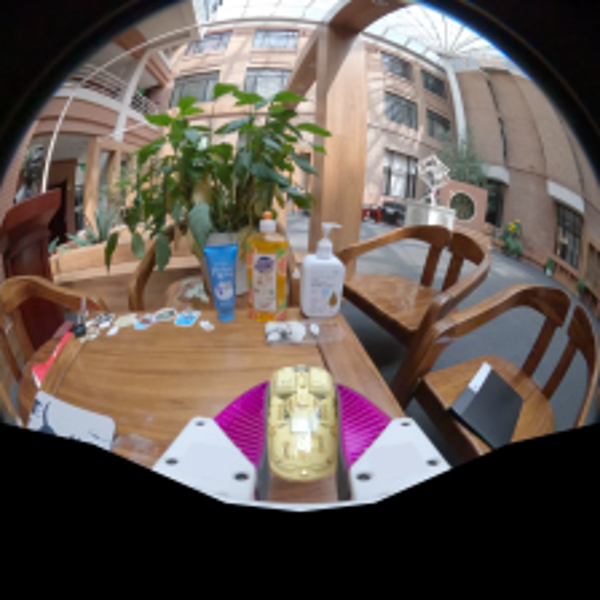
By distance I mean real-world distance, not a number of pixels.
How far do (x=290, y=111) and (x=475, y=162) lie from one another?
7.954 metres

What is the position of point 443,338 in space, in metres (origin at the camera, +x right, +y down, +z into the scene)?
(0.383, 0.106, 0.538)

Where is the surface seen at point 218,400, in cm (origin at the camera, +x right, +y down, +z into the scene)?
(-11.5, 14.3, 29.5)

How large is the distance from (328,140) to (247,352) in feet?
4.665

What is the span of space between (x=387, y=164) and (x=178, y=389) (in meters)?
7.226

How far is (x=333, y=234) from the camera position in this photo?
1.558m

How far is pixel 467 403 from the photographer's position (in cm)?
43.6

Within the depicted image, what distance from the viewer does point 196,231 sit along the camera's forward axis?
64.1 centimetres

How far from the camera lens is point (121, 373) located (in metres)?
0.299

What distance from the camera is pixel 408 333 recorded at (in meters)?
0.787

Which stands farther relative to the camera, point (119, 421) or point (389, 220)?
point (389, 220)

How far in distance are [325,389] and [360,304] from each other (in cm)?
96.4

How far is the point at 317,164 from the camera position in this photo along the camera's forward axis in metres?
1.409

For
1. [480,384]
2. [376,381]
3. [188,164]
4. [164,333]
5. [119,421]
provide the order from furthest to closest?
[188,164] > [480,384] > [164,333] > [376,381] > [119,421]

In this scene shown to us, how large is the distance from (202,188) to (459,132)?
8609 millimetres

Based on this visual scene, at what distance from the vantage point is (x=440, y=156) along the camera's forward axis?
5628 millimetres

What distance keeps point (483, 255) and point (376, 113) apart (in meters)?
6.715

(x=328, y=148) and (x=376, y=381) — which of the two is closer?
(x=376, y=381)

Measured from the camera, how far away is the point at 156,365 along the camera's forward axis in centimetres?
33.7

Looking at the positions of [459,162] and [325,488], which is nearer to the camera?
[325,488]

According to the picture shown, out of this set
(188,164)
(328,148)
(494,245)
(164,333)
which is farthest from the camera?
(494,245)

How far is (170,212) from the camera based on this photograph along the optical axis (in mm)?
751

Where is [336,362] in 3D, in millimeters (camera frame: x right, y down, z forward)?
(60, 107, 382)
